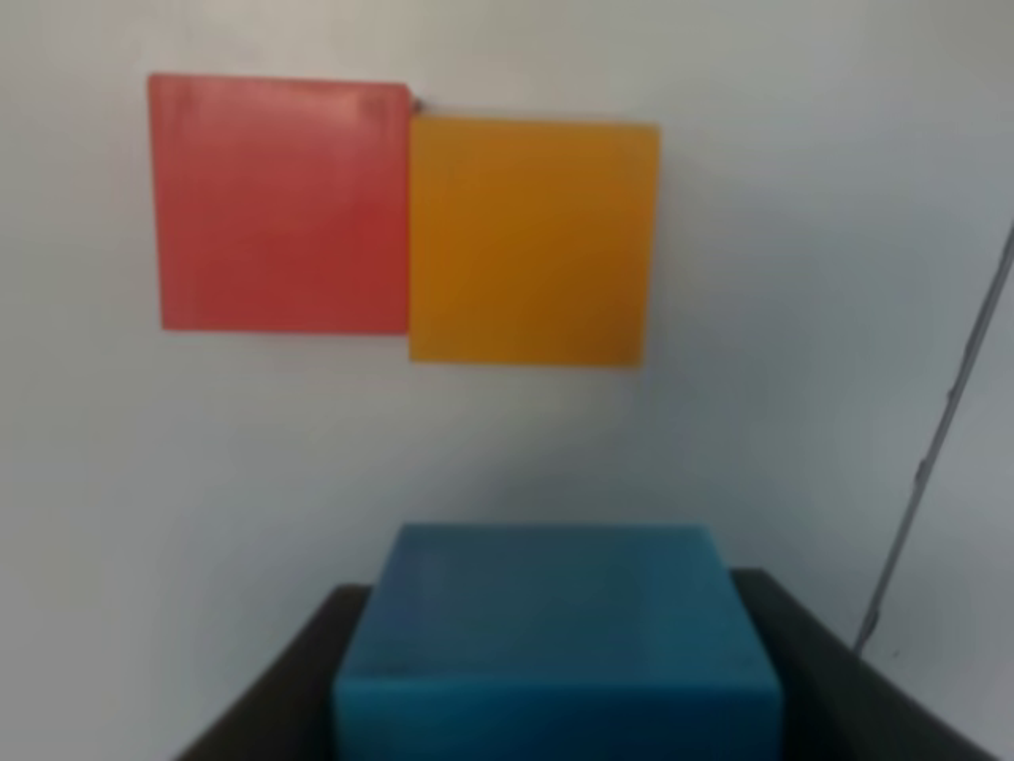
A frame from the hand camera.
The orange cube near x=534, y=241 is how far from the camera in cm? Leave out the unit.
Answer: 15.7
What gripper opening do I need for the orange cube near x=534, y=241 in cm? Leave out the unit.
Answer: 4.0
Calculate the distance from the red cube near x=282, y=205 to the orange cube near x=534, y=241. (Unit: cm) Leave out the unit.
Answer: 4.1
How far is the red cube near x=282, y=205 from where the picture was taken in cm? Leave out the unit.
Answer: 15.5
